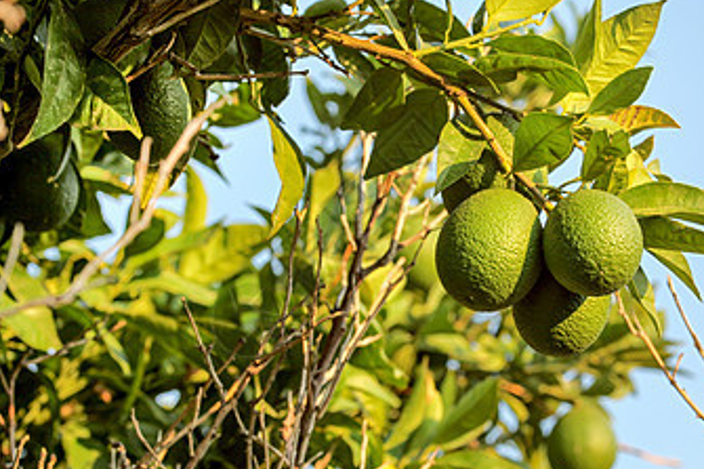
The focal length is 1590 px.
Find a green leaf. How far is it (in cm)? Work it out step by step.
Pixel: (59, 74)
Opposite edges: (51, 131), (64, 5)
Size in the image = √((64 - 51)² + (131 - 5)²) = 127 px
Physical size ≈ 7.2 cm
Depth = focal length × physical size / size in the image = 1590 × 7.2 / 127 = 90.1 cm
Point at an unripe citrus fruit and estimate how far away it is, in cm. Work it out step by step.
Pixel: (490, 251)
Opposite edges: (471, 308), (509, 190)
Size in the image = √((509 - 471)² + (308 - 190)²) = 124 px
Physical size ≈ 7.7 cm
Depth = focal length × physical size / size in the image = 1590 × 7.7 / 124 = 98.7 cm
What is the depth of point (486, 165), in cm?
103.5
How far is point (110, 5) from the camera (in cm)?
96.7
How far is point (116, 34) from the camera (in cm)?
94.5
